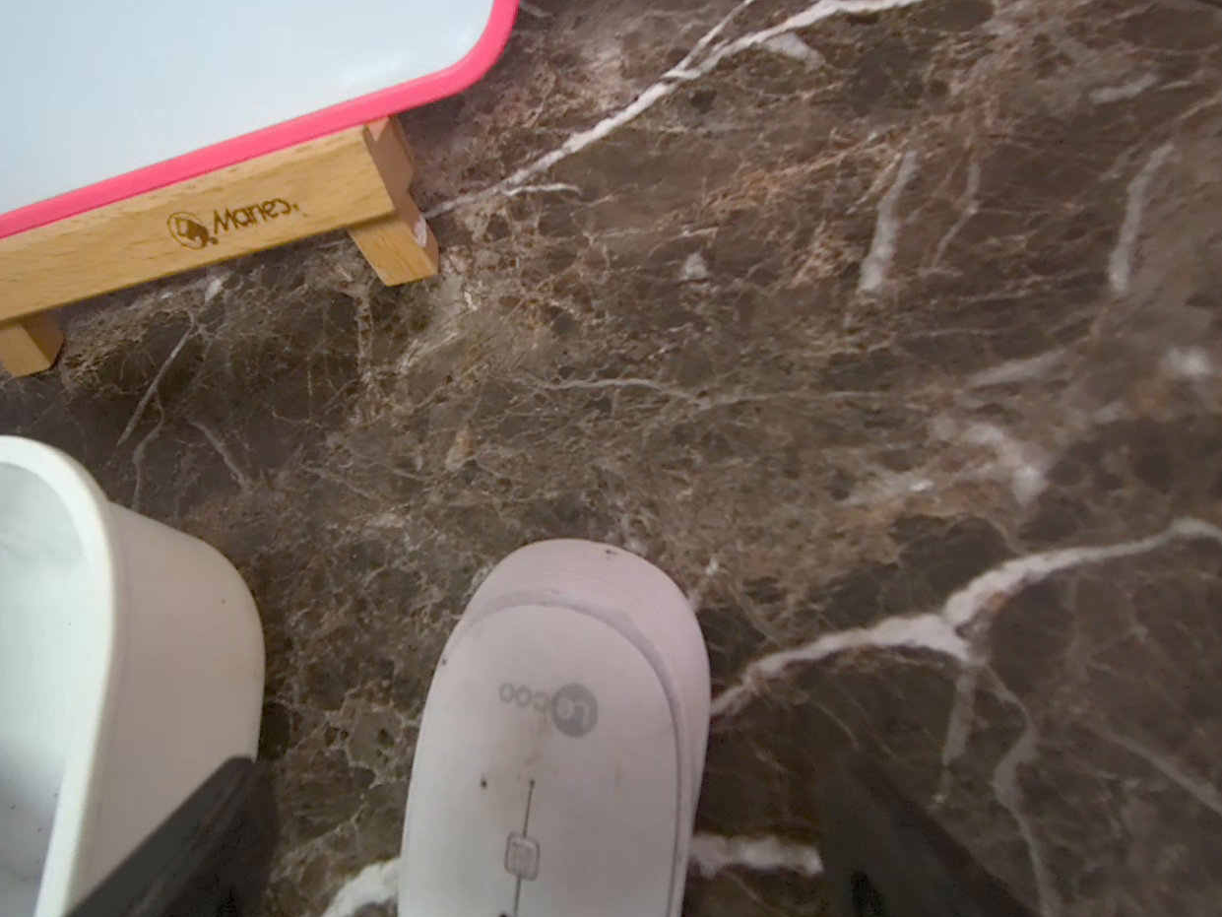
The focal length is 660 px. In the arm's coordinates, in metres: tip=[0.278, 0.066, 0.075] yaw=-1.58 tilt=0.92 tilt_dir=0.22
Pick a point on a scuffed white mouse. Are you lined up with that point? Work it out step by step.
Scuffed white mouse: at (560, 779)
Spot straight below the gripper: (593, 783)
Error right in the image ~ -0.007 m
Error up in the image ~ 0.001 m
Image right, in the arm's axes = (cos(yaw), sin(yaw)) = (cos(-1.58), sin(-1.58)) = (-0.009, -1.000)
Image up, in the arm's axes = (-sin(yaw), cos(yaw)) = (1.000, -0.009)
Move = error right * image right + error up * image up = -0.007 * (-0.009, -1.000) + 0.001 * (1.000, -0.009) = (0.001, 0.007) m
New position = tip + move = (0.278, 0.066) + (0.001, 0.007) = (0.279, 0.073) m
Distance to move = sqrt(0.001**2 + 0.007**2) = 0.007 m
Lined up (within 0.02 m)? 0.007 < 0.02, so yes
